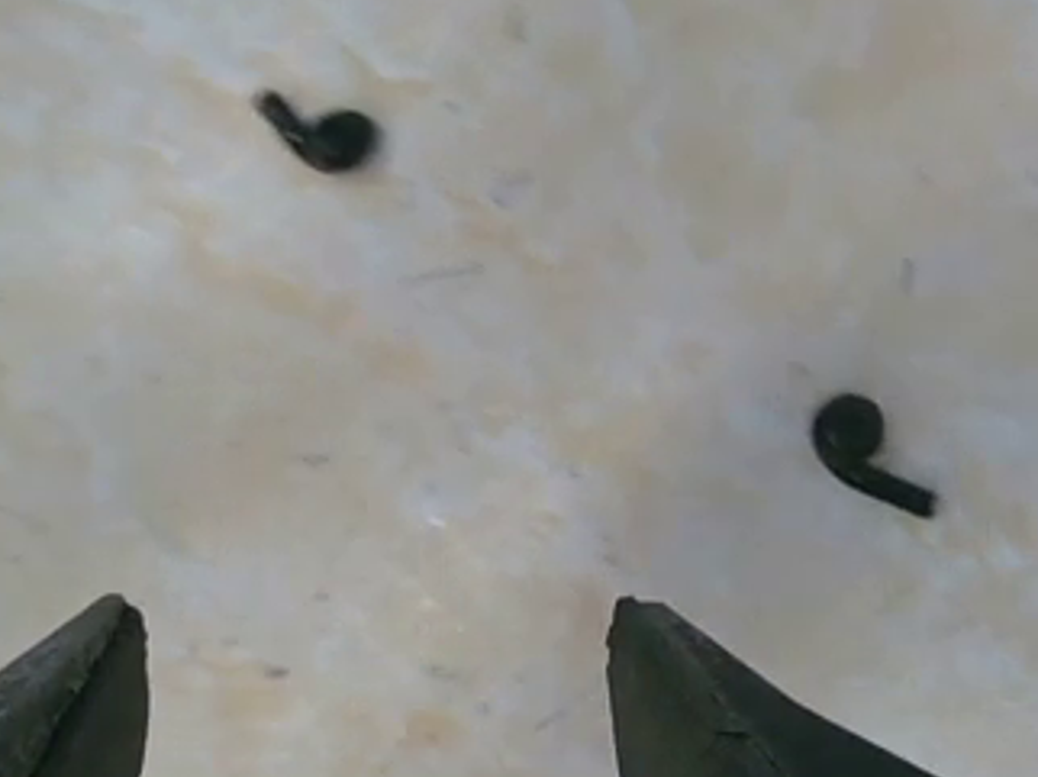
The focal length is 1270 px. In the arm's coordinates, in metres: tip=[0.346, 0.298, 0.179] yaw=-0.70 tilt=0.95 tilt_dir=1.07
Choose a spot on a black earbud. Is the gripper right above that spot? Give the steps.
Black earbud: pixel (846, 423)
Going straight down, the gripper lands at: (563, 566)
Gap right in the image ≈ 0.063 m
Gap up in the image ≈ 0.032 m
Image right, in the arm's axes = (cos(yaw), sin(yaw)) = (cos(-0.70), sin(-0.70)) = (0.765, -0.644)
Image up, in the arm's axes = (-sin(yaw), cos(yaw)) = (0.644, 0.765)
Move = gap right × image right + gap up × image up = 0.063 × (0.765, -0.644) + 0.032 × (0.644, 0.765) = (0.069, -0.016) m
Goal = tip + move = (0.346, 0.298) + (0.069, -0.016) = (0.415, 0.282) m
Length of the move = √(0.069² + (-0.016)²) = 0.071 m
Lined up (within 0.02 m)? 0.071 ≥ 0.02, so no
